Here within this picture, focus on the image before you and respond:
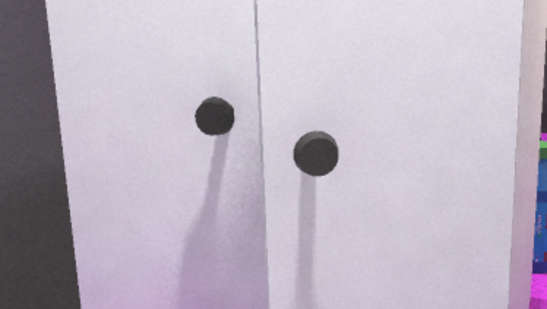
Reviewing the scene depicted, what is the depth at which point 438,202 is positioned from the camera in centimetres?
54.6

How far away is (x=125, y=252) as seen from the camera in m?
0.68

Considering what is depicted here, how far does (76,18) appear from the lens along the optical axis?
0.64 meters

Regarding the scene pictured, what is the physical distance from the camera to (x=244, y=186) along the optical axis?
2.055 feet

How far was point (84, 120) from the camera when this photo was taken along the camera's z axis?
0.66 metres

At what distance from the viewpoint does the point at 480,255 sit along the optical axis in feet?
1.85

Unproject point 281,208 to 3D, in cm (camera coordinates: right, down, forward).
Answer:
(0.6, 3.4, 53.0)

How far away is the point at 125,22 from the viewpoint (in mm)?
623

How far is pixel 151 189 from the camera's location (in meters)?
0.66

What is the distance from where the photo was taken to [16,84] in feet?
3.83
